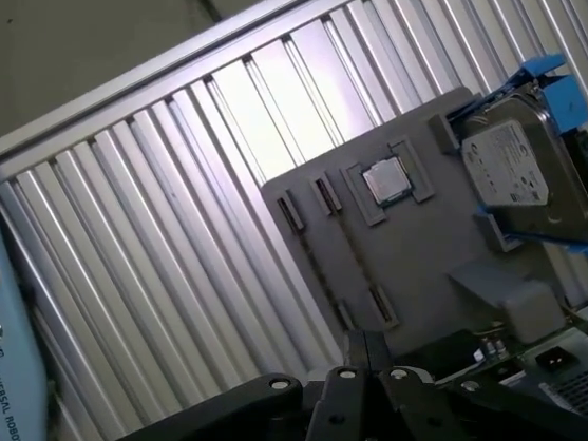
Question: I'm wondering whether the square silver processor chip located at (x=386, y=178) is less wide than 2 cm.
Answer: nope

